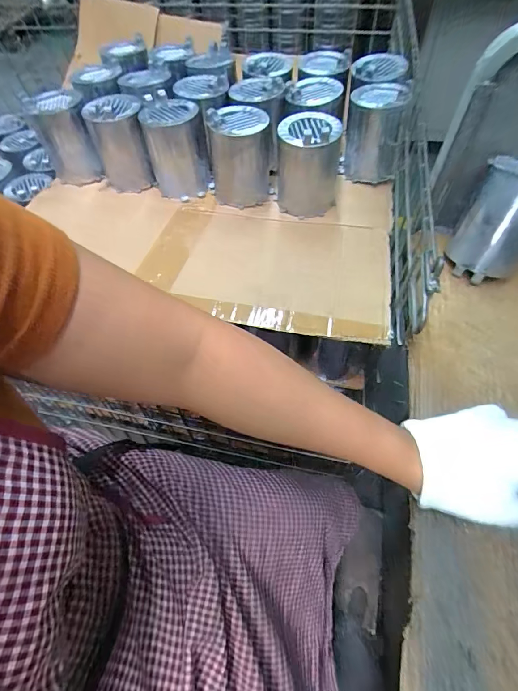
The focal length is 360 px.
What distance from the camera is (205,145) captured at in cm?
52.9

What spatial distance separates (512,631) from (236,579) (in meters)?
0.273

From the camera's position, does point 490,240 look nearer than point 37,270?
No

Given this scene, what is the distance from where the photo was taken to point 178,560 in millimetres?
391

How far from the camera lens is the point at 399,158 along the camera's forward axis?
0.556 meters

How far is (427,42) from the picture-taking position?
1.052 metres

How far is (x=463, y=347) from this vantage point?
40.2 centimetres

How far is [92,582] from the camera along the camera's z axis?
1.041 ft

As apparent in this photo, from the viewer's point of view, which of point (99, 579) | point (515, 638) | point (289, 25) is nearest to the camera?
point (515, 638)

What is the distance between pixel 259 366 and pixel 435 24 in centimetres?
128.2

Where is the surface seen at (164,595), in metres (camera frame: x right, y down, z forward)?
(-0.097, 0.257, 0.367)

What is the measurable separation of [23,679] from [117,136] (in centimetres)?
63.2

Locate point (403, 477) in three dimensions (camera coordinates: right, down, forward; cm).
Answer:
(12.2, 11.2, 30.2)

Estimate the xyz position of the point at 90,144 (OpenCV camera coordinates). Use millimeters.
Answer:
(-274, -326, 580)

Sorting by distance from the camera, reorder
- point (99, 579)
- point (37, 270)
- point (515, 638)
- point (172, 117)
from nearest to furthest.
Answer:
point (37, 270) → point (515, 638) → point (99, 579) → point (172, 117)

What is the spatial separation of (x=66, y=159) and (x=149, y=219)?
7.67 inches

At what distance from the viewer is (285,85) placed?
530 mm

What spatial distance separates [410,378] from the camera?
0.387 meters

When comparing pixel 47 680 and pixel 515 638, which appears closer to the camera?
pixel 47 680

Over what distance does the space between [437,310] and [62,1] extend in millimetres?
1364

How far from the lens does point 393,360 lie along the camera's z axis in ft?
1.595

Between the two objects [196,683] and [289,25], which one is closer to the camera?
[196,683]

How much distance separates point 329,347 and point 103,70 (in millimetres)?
609
